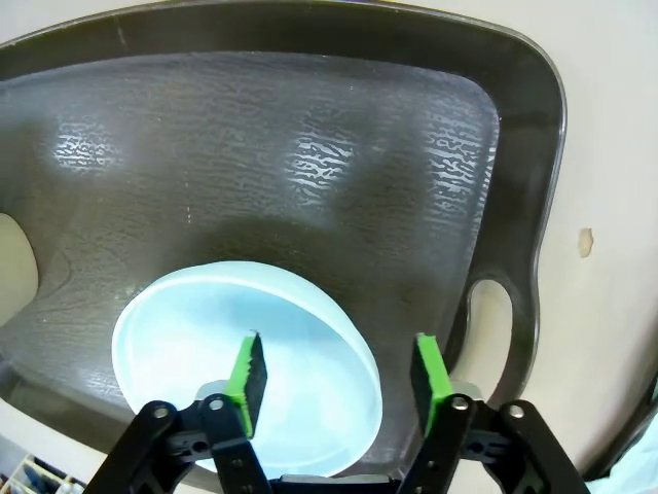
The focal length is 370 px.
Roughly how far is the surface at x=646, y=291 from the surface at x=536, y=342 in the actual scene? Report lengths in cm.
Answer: 10.1 centimetres
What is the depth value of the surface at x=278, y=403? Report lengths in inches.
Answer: 6.5 inches
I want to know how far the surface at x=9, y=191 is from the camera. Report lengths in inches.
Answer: 7.0 inches
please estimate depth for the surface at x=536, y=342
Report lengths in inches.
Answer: 5.5 inches
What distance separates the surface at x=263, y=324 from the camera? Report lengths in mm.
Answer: 161 millimetres
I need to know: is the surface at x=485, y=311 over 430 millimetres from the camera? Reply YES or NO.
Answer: NO
